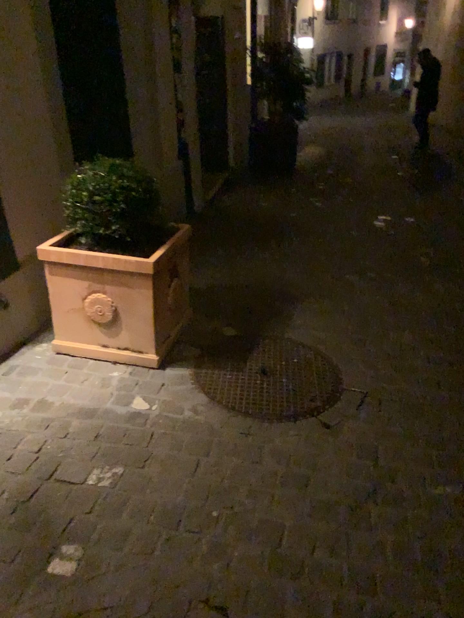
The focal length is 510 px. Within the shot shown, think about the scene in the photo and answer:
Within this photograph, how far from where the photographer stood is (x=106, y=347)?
96.7 inches

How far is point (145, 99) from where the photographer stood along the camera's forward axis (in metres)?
4.01

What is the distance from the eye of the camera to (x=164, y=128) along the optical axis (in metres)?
4.17

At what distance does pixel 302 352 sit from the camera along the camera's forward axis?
2615mm

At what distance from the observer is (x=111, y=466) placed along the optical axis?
185 centimetres

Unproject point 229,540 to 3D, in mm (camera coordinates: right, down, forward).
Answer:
(-4, 736, 1573)

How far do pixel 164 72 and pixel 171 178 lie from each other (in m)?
0.82

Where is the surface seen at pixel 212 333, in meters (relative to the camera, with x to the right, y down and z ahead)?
(-0.10, 0.17, 2.78)

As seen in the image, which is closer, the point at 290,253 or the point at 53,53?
the point at 53,53

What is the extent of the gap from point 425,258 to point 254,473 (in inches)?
104

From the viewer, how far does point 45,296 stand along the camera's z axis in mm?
2648

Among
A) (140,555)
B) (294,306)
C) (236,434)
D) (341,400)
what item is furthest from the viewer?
(294,306)

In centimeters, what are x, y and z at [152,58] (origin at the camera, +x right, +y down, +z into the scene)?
(-61, -189, 394)

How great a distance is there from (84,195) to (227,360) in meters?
1.03

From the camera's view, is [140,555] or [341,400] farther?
[341,400]

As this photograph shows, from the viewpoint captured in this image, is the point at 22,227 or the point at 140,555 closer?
the point at 140,555

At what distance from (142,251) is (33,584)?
1.33m

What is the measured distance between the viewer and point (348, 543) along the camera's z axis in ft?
5.13

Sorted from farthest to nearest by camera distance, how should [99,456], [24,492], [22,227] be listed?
1. [22,227]
2. [99,456]
3. [24,492]

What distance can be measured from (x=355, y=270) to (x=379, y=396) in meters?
1.52

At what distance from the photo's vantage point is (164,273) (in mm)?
2451

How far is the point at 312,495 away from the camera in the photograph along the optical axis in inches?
68.6

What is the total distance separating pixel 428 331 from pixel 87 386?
1.82m
